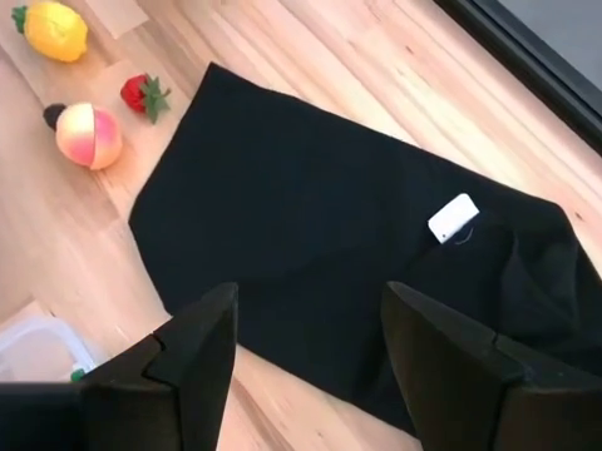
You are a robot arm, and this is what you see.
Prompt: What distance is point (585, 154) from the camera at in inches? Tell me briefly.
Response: Its depth is about 15.8 in.

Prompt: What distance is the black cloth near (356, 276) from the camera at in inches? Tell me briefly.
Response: Its depth is about 13.3 in.

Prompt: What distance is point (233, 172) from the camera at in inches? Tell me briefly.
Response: Its depth is about 14.1 in.

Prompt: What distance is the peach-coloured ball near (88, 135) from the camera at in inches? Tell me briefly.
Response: Its depth is about 12.4 in.

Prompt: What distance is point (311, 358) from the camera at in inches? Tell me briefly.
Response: Its depth is about 12.5 in.

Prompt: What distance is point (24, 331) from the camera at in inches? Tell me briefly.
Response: Its depth is about 9.3 in.

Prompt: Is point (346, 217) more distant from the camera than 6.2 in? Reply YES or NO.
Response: YES

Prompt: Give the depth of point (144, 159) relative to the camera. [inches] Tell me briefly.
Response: About 14.2 in from the camera.

